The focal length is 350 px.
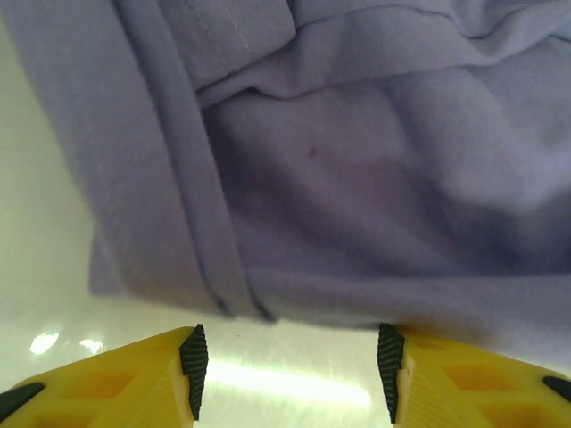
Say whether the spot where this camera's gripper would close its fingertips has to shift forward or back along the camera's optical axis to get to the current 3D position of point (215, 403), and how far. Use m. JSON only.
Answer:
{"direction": "forward", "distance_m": 0.024}

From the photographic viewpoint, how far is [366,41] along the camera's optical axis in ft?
0.34

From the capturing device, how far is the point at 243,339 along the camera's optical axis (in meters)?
0.12

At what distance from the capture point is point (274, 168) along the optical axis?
10.7cm

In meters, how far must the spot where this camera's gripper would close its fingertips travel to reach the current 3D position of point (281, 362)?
0.03

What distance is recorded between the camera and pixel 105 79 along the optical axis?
0.08m

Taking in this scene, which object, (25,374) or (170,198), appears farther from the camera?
(25,374)

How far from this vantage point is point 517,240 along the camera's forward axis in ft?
0.38

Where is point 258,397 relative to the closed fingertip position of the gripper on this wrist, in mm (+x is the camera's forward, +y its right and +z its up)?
(27, -11, -28)

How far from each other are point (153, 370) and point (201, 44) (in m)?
0.08

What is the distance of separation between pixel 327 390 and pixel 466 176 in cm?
8.8

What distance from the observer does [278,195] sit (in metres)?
0.11

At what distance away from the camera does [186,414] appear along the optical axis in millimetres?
78

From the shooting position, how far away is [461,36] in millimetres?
107

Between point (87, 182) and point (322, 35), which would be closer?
point (87, 182)

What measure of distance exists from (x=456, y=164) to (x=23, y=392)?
0.394 ft

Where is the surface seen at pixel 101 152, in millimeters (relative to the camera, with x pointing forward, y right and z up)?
(77, -41, 14)

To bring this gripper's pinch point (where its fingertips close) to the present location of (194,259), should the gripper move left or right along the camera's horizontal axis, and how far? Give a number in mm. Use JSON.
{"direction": "left", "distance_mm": 23}

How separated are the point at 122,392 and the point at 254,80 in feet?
0.27

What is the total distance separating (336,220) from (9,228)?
3.67 inches

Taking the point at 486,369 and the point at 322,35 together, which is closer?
the point at 486,369

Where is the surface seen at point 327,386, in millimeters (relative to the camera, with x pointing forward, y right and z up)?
(125, 15, -62)

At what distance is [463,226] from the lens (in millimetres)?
115

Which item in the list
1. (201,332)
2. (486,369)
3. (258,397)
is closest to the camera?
(486,369)

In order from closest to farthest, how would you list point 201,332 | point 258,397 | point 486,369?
point 486,369
point 201,332
point 258,397

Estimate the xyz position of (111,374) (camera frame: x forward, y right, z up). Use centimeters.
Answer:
(7.0, -3.5, -3.3)
